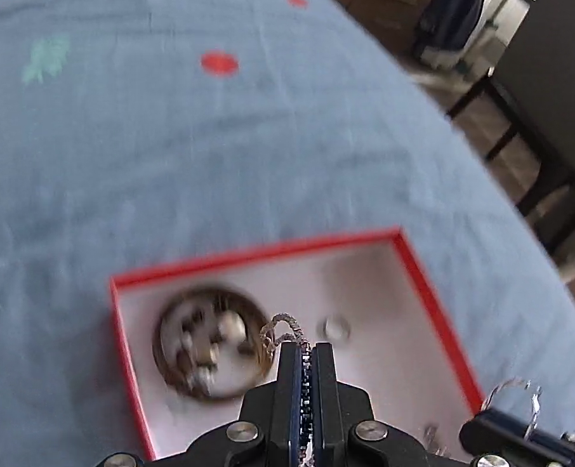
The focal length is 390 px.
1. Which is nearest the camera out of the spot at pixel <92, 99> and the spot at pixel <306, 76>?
the spot at pixel <92, 99>
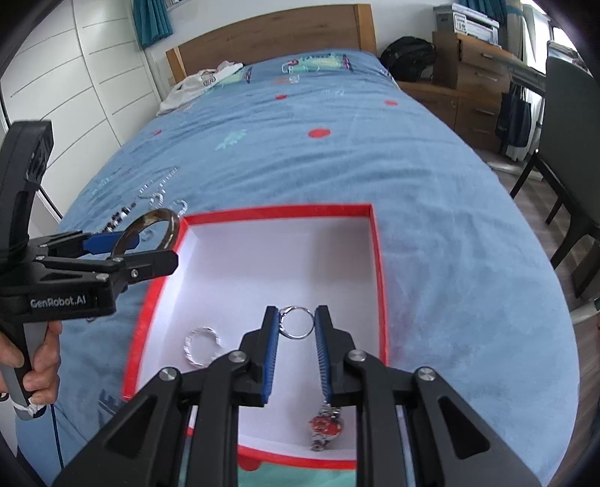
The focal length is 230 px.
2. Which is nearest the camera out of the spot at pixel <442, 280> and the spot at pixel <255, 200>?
the spot at pixel <442, 280>
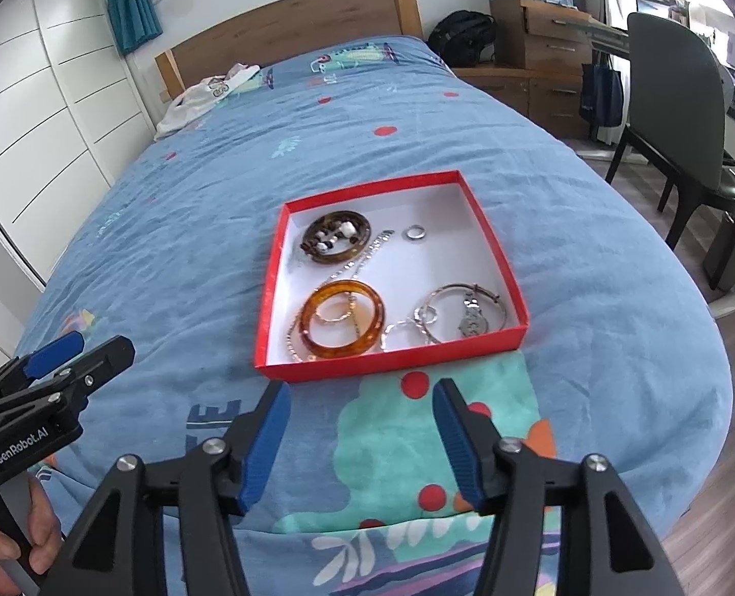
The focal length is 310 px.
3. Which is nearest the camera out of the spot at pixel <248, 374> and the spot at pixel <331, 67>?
the spot at pixel <248, 374>
